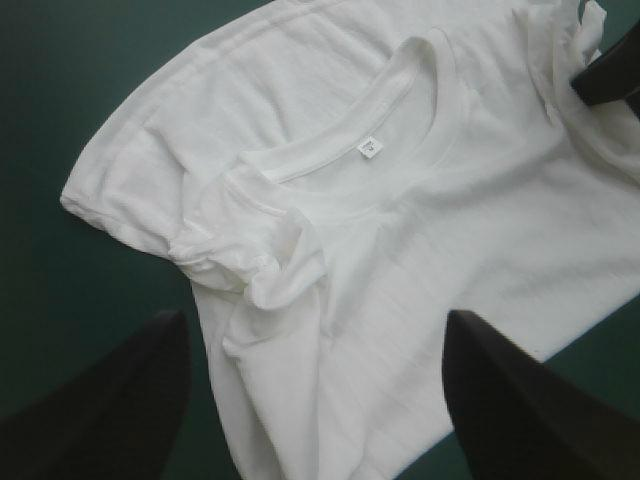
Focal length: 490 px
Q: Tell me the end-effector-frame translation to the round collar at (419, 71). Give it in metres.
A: right by 0.081; up by 0.040; forward by 0.295
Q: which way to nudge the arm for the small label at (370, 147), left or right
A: right
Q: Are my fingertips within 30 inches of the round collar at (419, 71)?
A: yes
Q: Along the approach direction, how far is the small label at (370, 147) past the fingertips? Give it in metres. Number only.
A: 0.260
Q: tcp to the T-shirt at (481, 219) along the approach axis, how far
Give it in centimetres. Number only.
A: 23.9
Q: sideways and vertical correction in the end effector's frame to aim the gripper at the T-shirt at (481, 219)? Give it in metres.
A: right by 0.123; down by 0.060
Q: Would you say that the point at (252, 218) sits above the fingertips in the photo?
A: yes
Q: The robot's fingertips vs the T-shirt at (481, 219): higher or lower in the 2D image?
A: lower
